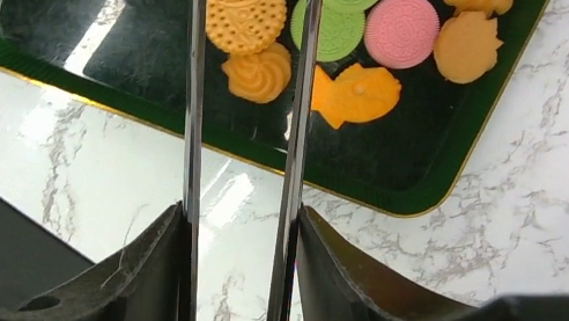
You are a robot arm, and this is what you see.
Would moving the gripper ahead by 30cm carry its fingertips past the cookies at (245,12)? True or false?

True

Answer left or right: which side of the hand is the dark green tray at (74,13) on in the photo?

left

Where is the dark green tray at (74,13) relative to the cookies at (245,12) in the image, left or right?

left

